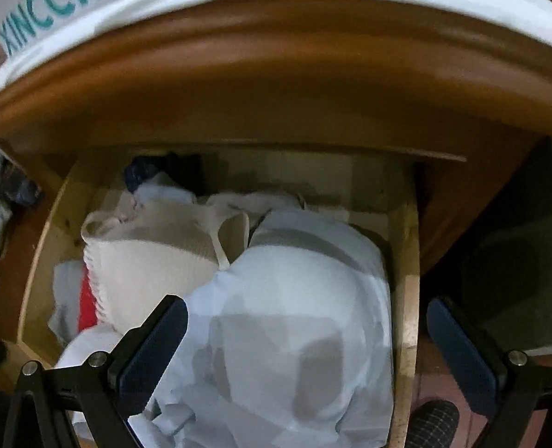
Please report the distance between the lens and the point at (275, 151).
approx. 0.312 meters
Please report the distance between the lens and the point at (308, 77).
approx. 0.063 meters
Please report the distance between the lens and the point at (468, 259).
approx. 0.329 meters
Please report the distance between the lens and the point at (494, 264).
approx. 0.257 meters
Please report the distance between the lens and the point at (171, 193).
approx. 0.256 meters
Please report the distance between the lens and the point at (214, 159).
approx. 0.323 meters
